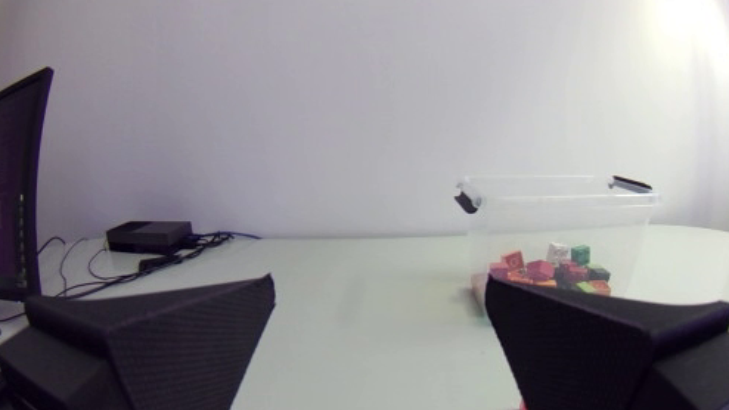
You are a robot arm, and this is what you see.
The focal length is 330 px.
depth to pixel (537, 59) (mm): 691
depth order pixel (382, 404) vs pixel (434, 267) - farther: pixel (434, 267)
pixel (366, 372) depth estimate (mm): 335
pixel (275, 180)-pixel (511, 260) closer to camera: pixel (511, 260)
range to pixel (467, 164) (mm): 767
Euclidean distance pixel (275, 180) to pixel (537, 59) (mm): 724
